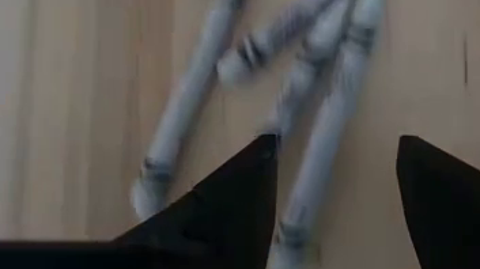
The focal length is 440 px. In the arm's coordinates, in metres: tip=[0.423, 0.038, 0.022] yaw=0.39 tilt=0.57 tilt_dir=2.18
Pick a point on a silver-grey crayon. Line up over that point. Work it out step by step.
Silver-grey crayon: at (294, 227)
Where the gripper would land: (346, 160)
Error right in the picture ≈ -0.015 m
Error up in the picture ≈ -0.019 m
Picture right, in the arm's axes = (cos(yaw), sin(yaw)) = (cos(0.39), sin(0.39)) = (0.925, 0.380)
Picture up, in the arm's axes = (-sin(yaw), cos(yaw)) = (-0.380, 0.925)
Move = error right × picture right + error up × picture up = -0.015 × (0.925, 0.380) + (-0.019) × (-0.380, 0.925) = (-0.007, -0.023) m
Target = tip + move = (0.423, 0.038) + (-0.007, -0.023) = (0.416, 0.015) m
Length of the move = √((-0.007)² + (-0.023)²) = 0.024 m
Already lined up (within 0.02 m)? 0.024 ≥ 0.02, so no
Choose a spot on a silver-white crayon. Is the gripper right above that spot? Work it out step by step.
Silver-white crayon: at (152, 184)
Where the gripper would land: (346, 160)
Error right in the picture ≈ -0.056 m
Error up in the picture ≈ -0.007 m
Picture right, in the arm's axes = (cos(yaw), sin(yaw)) = (cos(0.39), sin(0.39)) = (0.925, 0.380)
Picture up, in the arm's axes = (-sin(yaw), cos(yaw)) = (-0.380, 0.925)
Move = error right × picture right + error up × picture up = -0.056 × (0.925, 0.380) + (-0.007) × (-0.380, 0.925) = (-0.049, -0.028) m
Target = tip + move = (0.423, 0.038) + (-0.049, -0.028) = (0.374, 0.010) m
Length of the move = √((-0.049)² + (-0.028)²) = 0.056 m
Lined up (within 0.02 m)? 0.056 ≥ 0.02, so no
